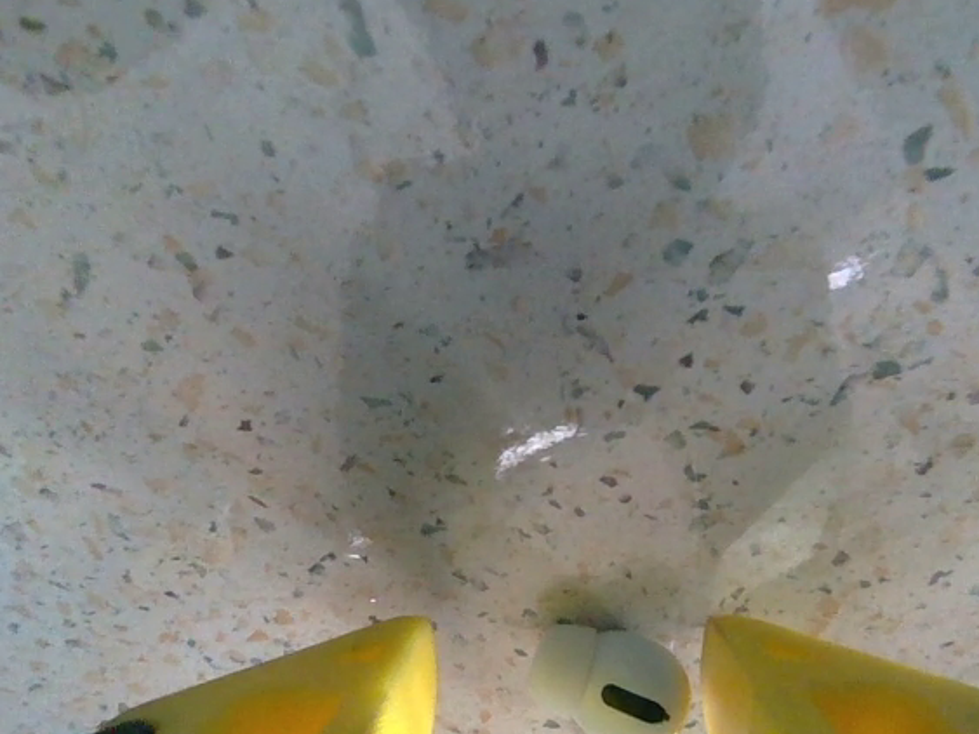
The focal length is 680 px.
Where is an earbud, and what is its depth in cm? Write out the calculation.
Pixel: (609, 691)
Edges: (551, 709), (680, 666)
Span in the image = sqrt((680 - 551)**2 + (709 - 666)**2) = 136 px
Physical span ~ 1.9 cm
Depth = focal length * physical span / span in the image = 680 * 1.9 / 136 = 9.5 cm
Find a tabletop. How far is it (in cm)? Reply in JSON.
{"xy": [524, 235], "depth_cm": 7.0}
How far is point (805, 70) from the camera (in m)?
0.061
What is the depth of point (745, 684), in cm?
7.4
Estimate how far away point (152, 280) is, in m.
0.074
